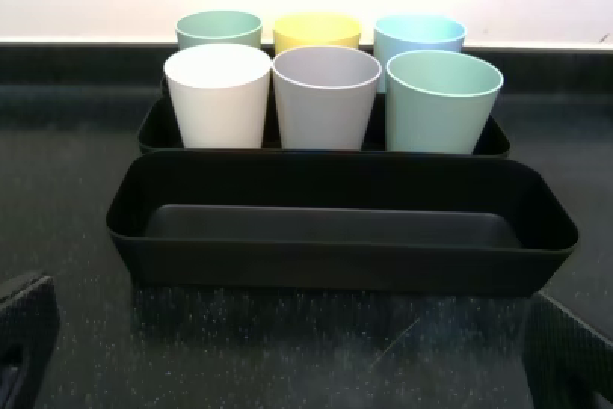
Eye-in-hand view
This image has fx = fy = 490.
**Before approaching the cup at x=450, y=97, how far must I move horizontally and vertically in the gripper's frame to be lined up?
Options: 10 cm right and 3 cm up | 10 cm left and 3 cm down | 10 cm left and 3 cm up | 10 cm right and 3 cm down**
10 cm right and 3 cm down

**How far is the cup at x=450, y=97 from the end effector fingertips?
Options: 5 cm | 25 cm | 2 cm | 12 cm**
25 cm

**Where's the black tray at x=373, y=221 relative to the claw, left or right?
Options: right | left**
right

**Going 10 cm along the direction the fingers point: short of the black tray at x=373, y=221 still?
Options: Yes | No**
Yes

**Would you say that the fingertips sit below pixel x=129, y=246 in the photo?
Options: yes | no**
yes

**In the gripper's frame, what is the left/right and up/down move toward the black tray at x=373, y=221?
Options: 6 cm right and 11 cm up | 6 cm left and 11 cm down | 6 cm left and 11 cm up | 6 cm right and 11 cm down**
6 cm right and 11 cm down

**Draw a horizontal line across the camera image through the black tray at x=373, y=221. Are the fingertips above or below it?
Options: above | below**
below

